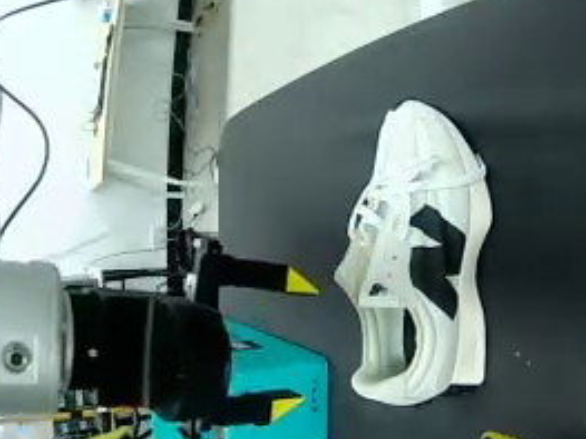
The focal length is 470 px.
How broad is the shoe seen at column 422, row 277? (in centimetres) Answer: Maybe 12.5 centimetres.
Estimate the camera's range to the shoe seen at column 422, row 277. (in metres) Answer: About 0.393 metres.
